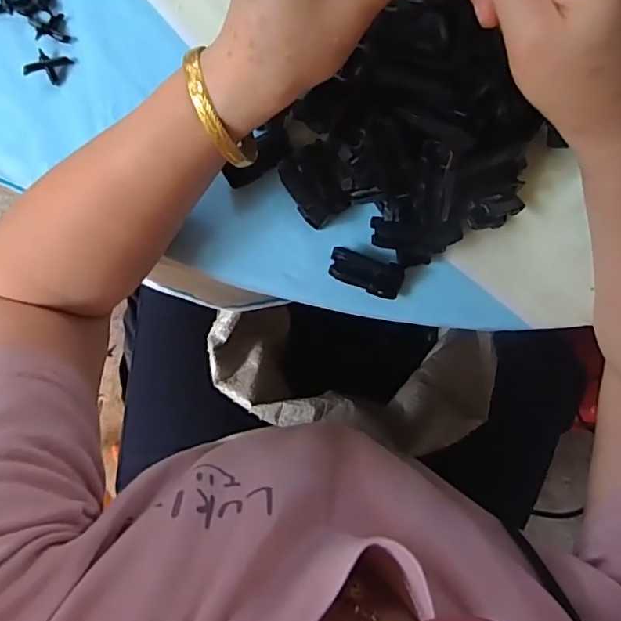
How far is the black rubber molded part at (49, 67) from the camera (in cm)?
32.1
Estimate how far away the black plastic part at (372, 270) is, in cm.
32.9
